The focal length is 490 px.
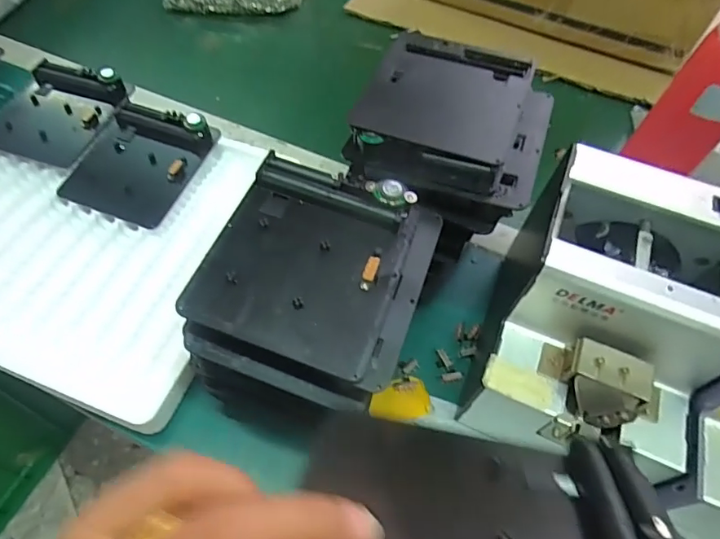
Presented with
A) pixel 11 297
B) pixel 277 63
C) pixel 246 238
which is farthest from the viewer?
pixel 277 63

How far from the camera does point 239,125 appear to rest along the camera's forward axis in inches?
21.83

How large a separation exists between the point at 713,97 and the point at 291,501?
469 mm

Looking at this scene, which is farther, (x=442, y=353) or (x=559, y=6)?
(x=559, y=6)

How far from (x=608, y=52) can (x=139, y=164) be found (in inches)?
24.44

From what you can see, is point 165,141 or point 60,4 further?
point 60,4

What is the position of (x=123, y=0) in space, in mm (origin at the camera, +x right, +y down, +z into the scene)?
(-365, -415, 727)

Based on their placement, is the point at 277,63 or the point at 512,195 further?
the point at 277,63

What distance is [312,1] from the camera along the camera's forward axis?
72.7 cm

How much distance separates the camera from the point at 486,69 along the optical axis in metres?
0.39

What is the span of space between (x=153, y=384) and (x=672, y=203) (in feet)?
1.25

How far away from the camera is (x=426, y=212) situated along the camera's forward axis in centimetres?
33.1

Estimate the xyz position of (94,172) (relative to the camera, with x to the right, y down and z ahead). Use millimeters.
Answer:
(-261, -96, 461)

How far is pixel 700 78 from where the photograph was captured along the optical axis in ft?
1.46

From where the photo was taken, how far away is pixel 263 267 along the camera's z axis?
284mm

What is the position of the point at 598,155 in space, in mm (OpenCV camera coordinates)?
(167, -80, 361)

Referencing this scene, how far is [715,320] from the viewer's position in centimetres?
29.4

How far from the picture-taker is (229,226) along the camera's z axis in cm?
29.9

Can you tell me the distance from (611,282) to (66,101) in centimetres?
52.7

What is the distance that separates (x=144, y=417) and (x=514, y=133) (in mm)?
332

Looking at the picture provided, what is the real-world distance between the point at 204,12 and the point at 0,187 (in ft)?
1.31

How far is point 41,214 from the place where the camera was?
17.01 inches

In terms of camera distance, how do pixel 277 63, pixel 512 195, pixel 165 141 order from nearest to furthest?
pixel 512 195 → pixel 165 141 → pixel 277 63
